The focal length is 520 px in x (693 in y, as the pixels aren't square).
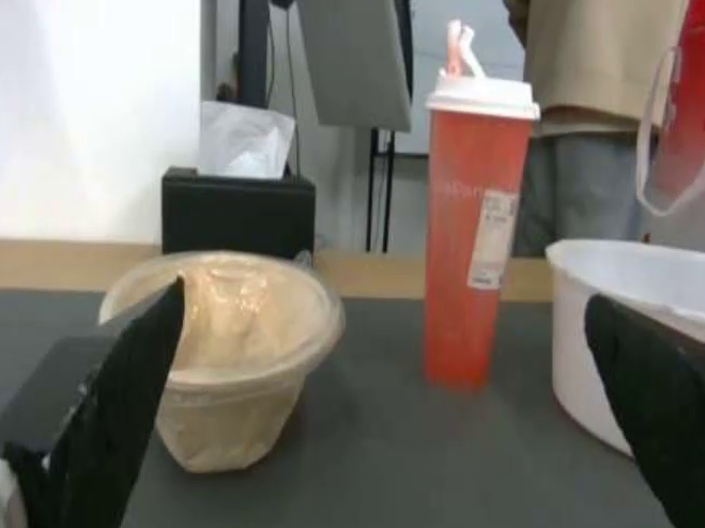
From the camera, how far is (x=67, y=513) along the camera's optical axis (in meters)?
0.080

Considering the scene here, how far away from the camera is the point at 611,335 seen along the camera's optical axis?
0.112 meters

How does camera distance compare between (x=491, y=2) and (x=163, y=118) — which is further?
(x=491, y=2)

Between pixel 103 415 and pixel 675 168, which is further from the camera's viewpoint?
pixel 675 168

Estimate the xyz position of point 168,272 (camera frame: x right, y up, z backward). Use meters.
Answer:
(-0.140, -0.005, -0.396)

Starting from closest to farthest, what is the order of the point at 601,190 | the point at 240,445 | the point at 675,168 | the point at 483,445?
the point at 240,445, the point at 483,445, the point at 675,168, the point at 601,190

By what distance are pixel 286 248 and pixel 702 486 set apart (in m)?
0.624

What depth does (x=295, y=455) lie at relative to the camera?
0.332 meters

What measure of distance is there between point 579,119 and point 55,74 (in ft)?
3.226

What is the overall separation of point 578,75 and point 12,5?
3.327ft

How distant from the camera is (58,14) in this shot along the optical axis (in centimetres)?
74.4

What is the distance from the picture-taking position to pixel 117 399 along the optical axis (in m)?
0.095

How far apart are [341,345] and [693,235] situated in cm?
37.2

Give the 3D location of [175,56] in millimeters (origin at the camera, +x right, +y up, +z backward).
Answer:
(-261, 231, -783)

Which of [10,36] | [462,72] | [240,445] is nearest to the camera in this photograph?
[240,445]

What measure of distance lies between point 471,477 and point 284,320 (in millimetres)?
162

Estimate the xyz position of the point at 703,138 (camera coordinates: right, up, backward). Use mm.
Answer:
(346, 92, -523)

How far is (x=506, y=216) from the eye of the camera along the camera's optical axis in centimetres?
41.0

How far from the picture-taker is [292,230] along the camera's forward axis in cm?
69.0

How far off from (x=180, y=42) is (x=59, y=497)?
78.4cm

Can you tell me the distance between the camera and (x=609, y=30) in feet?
3.534

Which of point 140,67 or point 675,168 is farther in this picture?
point 140,67

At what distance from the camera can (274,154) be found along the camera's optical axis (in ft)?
2.386
